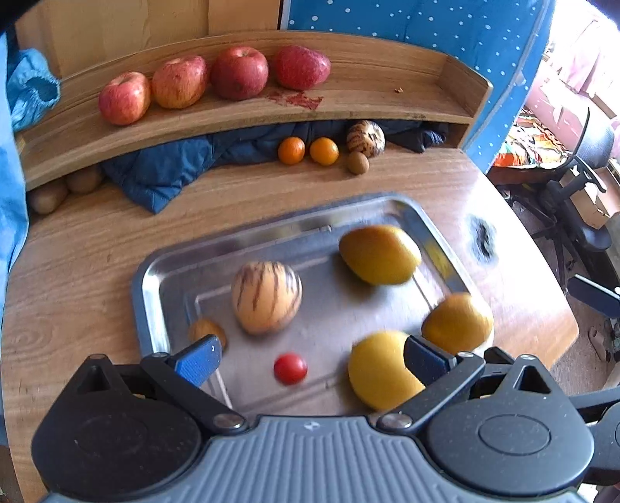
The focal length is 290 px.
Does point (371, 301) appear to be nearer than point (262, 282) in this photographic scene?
No

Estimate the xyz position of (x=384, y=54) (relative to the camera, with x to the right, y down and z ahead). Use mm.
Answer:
(107, -317, 330)

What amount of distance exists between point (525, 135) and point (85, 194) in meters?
2.050

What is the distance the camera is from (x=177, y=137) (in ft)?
0.827

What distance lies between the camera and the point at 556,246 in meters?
1.265

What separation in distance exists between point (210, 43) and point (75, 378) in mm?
359

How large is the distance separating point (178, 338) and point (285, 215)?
148mm

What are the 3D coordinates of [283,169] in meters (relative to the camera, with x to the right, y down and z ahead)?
(-0.034, -0.117, 0.324)

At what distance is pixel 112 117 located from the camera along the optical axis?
8.53 inches

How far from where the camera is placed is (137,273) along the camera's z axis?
0.717ft

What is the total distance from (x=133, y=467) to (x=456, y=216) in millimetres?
378

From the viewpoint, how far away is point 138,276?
0.218 metres

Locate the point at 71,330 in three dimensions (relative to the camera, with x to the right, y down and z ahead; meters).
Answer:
(-0.224, 0.058, 0.193)

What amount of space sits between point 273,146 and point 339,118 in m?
0.088

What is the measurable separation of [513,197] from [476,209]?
1616mm

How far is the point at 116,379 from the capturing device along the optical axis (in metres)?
0.066

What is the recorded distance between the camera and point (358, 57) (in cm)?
32.7

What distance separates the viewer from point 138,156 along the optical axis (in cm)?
24.7

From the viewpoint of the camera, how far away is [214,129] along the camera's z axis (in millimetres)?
262

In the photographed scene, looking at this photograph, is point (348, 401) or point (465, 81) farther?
point (465, 81)

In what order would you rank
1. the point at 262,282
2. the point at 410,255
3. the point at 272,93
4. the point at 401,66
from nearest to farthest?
the point at 262,282 → the point at 410,255 → the point at 272,93 → the point at 401,66

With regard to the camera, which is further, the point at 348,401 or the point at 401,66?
the point at 401,66

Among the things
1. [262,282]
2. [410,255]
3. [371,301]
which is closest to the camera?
[262,282]
